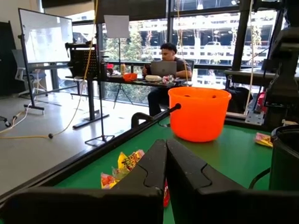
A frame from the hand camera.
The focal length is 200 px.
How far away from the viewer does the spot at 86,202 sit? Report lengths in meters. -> 0.03 m
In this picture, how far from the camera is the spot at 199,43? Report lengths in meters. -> 3.23 m
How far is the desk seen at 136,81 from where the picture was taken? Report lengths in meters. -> 2.19 m
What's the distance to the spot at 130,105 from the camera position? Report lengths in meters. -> 3.87 m
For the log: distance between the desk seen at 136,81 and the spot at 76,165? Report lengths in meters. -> 1.82 m
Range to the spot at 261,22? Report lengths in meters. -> 2.71 m
